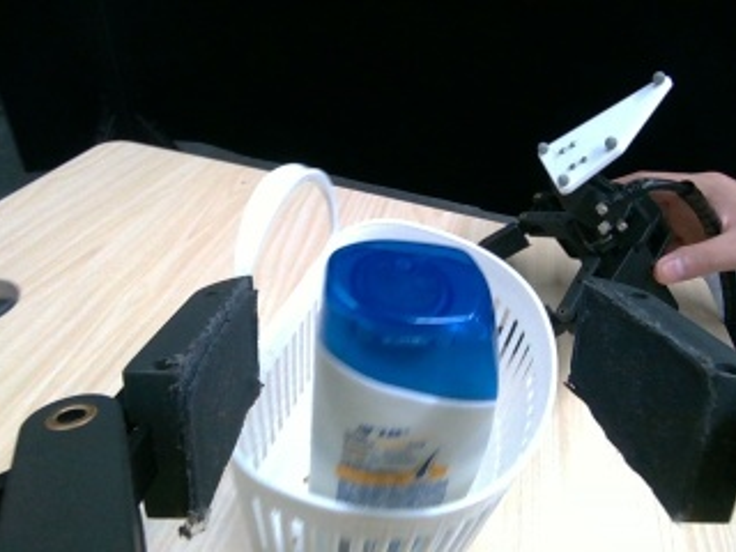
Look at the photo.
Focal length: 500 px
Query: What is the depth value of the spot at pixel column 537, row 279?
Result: 40.0cm
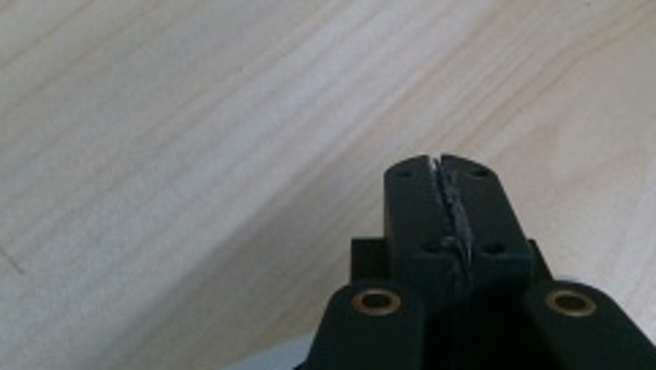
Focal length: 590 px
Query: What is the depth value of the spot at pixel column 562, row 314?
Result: 6.8cm
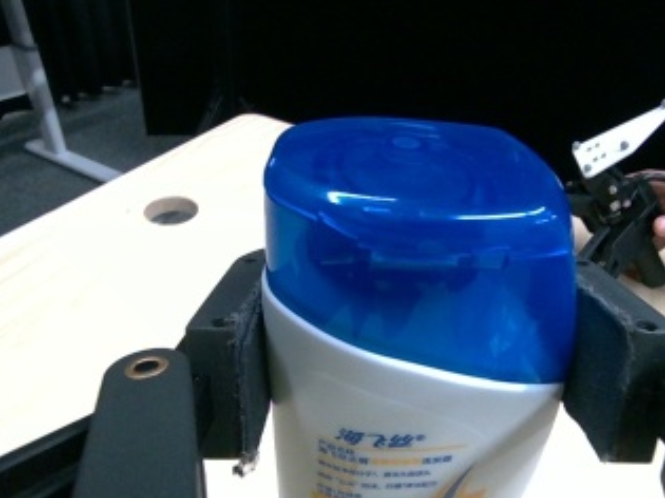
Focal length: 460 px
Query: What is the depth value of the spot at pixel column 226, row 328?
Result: 7.2cm
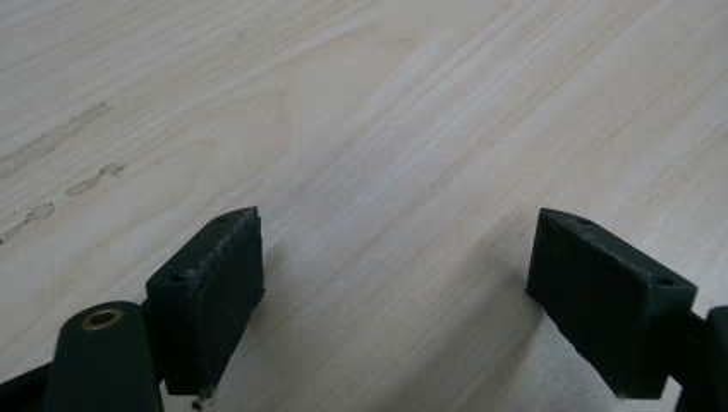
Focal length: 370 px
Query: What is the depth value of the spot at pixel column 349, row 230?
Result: 11.3cm
